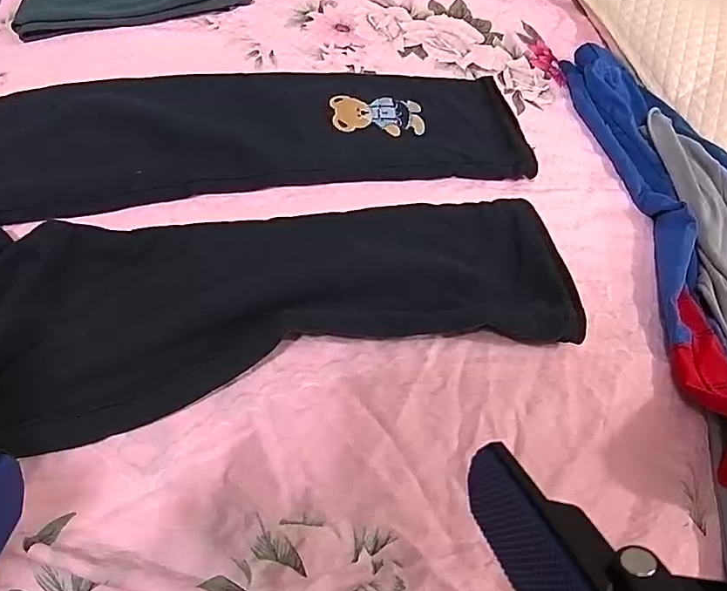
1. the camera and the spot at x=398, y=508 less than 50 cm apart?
Yes
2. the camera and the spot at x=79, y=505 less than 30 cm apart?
Yes
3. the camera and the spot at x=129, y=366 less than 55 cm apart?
Yes
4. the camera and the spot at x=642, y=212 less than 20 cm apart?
No
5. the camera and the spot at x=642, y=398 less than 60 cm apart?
Yes
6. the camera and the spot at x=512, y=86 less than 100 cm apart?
Yes
